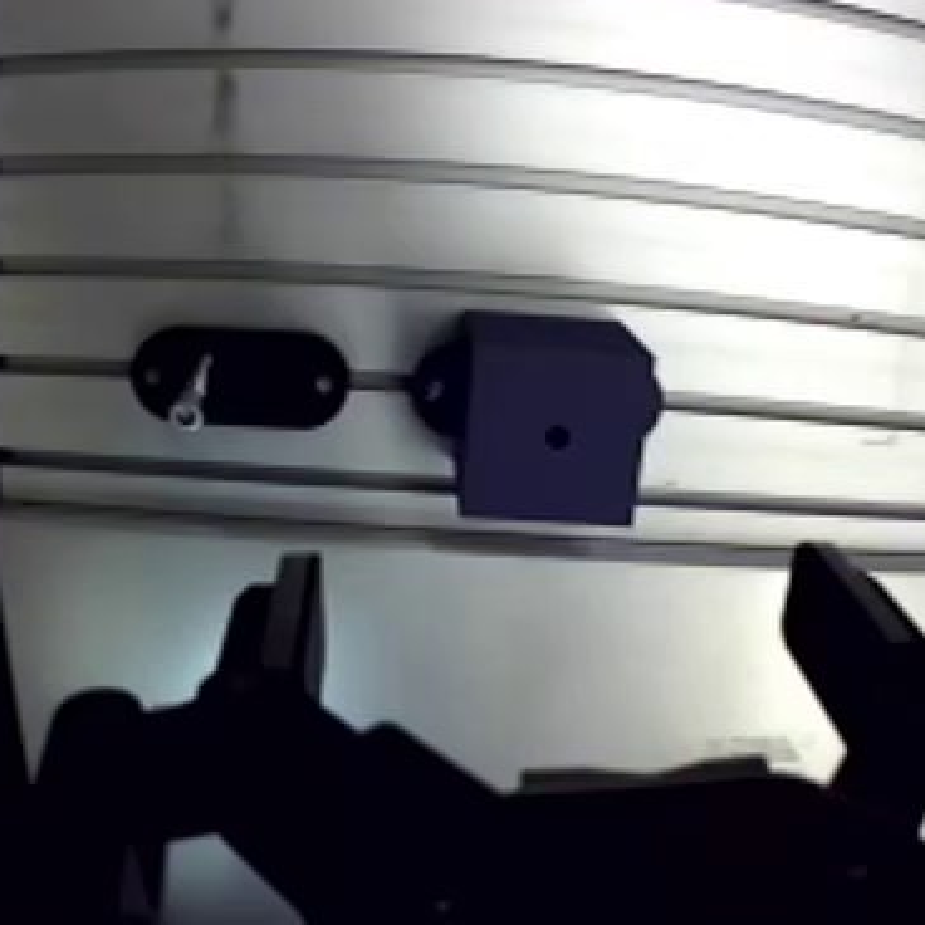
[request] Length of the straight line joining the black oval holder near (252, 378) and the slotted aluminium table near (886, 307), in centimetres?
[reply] 31.3
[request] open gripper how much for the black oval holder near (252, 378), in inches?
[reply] 1.8
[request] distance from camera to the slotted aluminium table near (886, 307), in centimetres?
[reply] 43.1
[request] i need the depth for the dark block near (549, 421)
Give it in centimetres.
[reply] 38.6
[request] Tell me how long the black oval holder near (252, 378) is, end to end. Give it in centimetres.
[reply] 10.6
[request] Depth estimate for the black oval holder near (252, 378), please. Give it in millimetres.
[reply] 443
